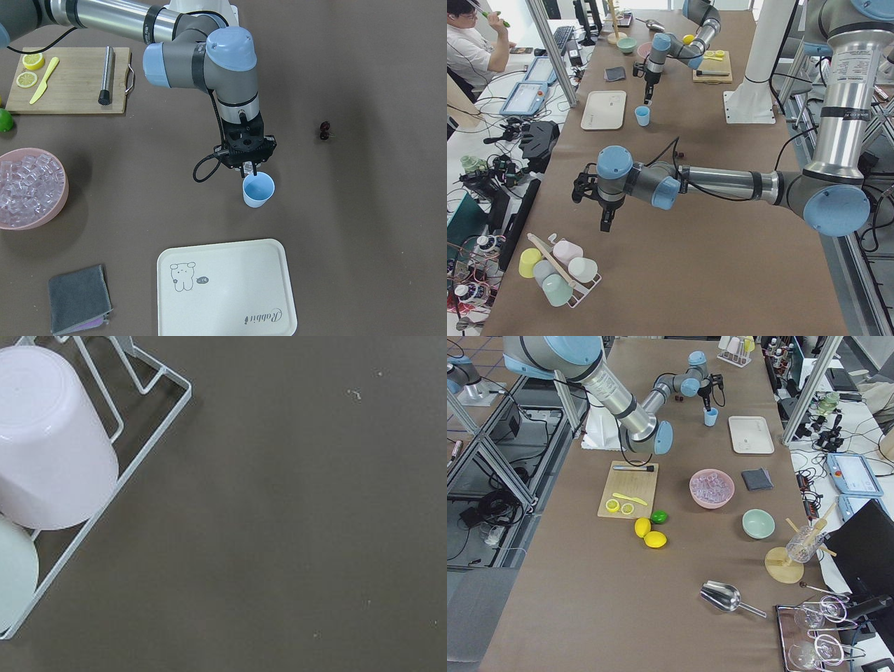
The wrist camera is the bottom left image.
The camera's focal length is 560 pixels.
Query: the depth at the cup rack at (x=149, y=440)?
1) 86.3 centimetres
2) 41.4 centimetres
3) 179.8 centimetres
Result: 2) 41.4 centimetres
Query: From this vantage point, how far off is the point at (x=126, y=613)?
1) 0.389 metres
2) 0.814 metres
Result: 1) 0.389 metres
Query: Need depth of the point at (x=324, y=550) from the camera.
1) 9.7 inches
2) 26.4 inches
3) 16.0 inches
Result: 3) 16.0 inches
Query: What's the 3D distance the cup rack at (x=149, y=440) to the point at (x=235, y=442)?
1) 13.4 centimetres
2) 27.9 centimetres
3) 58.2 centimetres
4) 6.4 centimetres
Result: 4) 6.4 centimetres
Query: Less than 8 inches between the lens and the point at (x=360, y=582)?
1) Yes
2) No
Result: 2) No
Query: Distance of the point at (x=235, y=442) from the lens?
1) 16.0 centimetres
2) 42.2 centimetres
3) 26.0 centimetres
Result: 2) 42.2 centimetres
